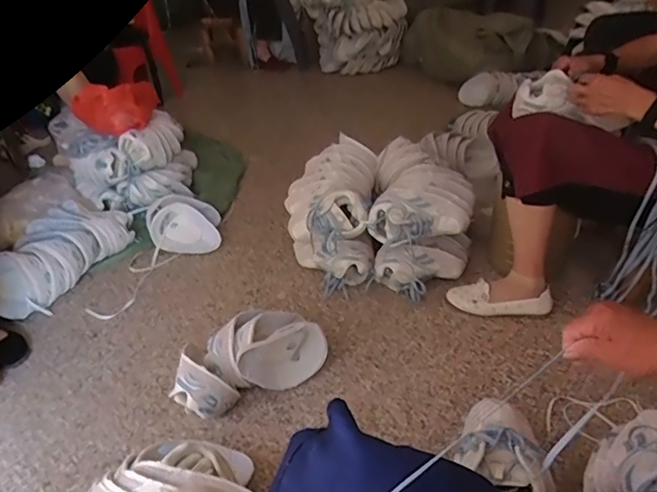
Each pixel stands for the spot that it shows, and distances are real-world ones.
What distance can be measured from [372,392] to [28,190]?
4.169 ft

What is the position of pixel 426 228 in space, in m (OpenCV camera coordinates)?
(0.229, -0.042, 1.164)

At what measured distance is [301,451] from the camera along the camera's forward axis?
0.53 metres

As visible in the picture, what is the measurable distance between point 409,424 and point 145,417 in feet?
1.78

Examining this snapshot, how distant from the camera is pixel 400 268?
1.22 meters

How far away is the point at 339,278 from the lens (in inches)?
50.34

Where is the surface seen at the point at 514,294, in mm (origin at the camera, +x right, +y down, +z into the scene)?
(432, 113, 1163)

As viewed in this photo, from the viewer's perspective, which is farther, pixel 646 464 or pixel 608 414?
pixel 608 414

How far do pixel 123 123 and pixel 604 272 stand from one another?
4.552 ft

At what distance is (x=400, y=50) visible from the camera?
8.789 feet

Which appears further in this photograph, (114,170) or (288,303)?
(114,170)

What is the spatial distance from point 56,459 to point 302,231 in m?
0.71

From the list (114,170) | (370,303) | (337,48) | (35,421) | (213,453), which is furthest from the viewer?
(337,48)

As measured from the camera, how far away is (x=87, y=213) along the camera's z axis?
1.41m

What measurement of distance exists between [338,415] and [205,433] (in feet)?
1.86

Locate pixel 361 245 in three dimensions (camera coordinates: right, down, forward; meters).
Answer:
(0.084, -0.003, 1.277)

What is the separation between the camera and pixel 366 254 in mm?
1268

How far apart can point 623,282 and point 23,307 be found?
4.718ft

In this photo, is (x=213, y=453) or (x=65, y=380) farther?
(x=65, y=380)

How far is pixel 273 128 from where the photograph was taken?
218.7 cm

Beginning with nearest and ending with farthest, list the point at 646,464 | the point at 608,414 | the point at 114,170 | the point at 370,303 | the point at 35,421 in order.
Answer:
the point at 646,464 < the point at 608,414 < the point at 35,421 < the point at 370,303 < the point at 114,170

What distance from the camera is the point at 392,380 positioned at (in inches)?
42.35

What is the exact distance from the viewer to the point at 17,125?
6.595 feet
